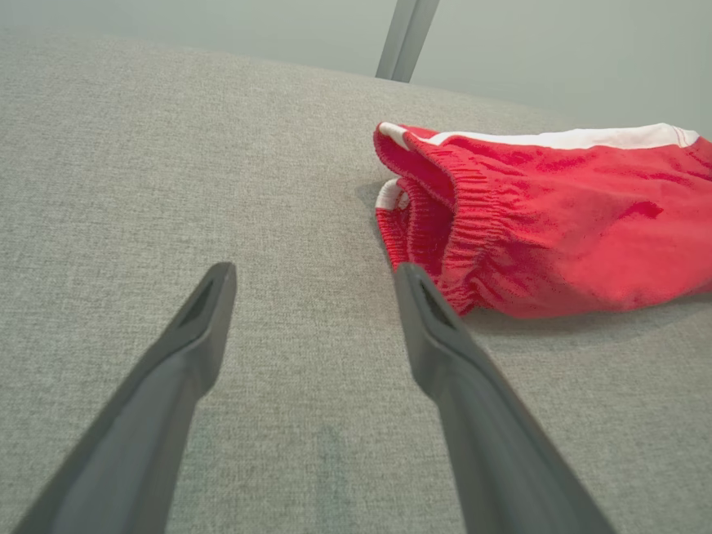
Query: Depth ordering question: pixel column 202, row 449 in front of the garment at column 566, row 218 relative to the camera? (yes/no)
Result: Yes.
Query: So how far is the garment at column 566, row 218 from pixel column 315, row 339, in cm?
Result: Approx. 12.1 cm.
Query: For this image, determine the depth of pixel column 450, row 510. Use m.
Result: Approx. 0.146 m.
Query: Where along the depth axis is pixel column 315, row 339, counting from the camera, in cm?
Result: Approx. 16.6 cm.
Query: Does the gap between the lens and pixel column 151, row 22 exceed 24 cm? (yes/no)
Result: Yes.
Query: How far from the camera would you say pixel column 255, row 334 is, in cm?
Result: Approx. 15.9 cm.
